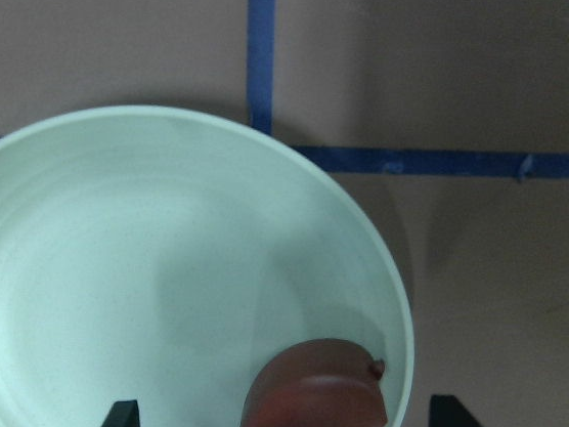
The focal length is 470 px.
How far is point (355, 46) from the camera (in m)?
0.17
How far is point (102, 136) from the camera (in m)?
0.17
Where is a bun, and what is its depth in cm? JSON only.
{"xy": [315, 412], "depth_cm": 17.0}
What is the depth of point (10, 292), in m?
0.19
